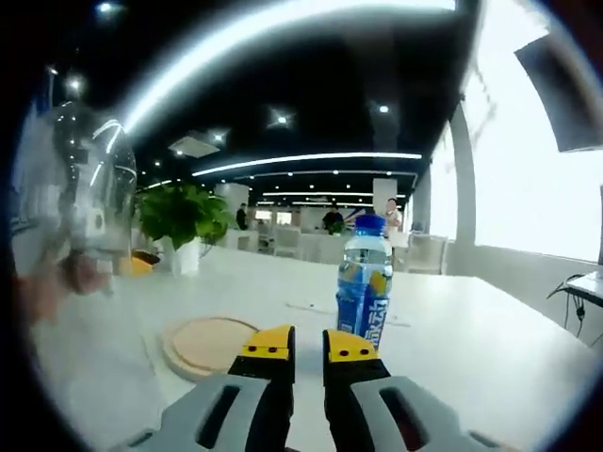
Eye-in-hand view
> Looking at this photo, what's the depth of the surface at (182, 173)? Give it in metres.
4.71 meters.
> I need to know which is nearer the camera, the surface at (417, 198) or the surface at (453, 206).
That's the surface at (453, 206).
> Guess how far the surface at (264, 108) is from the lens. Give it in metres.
Roughly 2.63 meters.
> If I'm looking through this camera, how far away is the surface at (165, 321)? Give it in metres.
0.27 meters, roughly.
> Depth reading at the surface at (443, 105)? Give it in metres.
Depth: 2.04 meters.
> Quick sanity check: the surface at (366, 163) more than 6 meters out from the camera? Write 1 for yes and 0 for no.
0
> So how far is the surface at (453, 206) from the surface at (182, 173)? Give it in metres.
Close to 6.32 meters.
